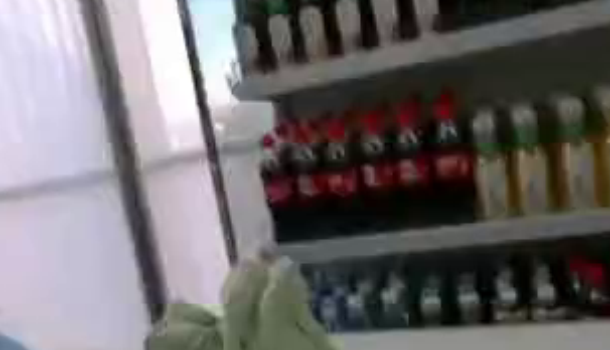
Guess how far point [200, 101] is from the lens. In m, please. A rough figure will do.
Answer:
1.3
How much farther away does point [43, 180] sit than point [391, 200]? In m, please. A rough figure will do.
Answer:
0.9
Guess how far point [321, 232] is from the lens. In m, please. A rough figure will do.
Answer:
1.4
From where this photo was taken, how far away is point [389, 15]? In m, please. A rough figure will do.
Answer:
1.3
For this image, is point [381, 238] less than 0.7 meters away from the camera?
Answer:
no
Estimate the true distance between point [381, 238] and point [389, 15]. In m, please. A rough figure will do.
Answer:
0.4
